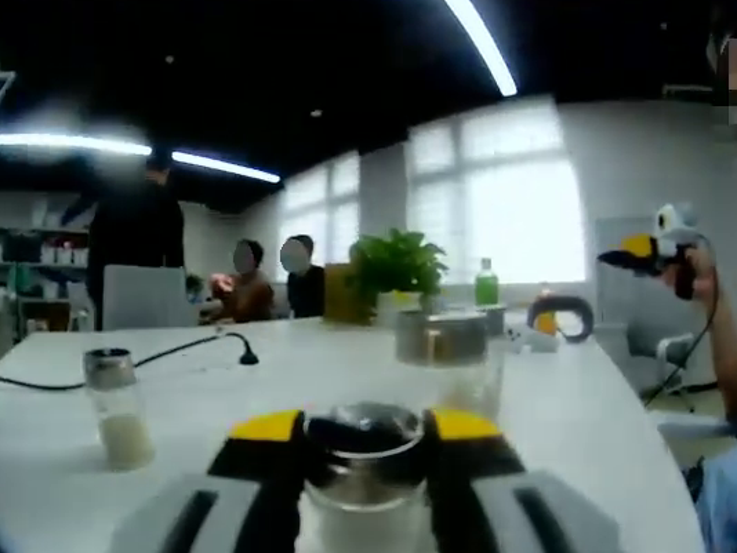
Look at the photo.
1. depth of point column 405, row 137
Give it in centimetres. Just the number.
295
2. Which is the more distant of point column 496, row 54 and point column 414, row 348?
point column 496, row 54
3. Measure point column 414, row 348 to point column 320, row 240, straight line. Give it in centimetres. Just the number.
372
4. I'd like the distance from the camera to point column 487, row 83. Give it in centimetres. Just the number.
226
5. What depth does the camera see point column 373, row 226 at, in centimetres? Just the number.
321
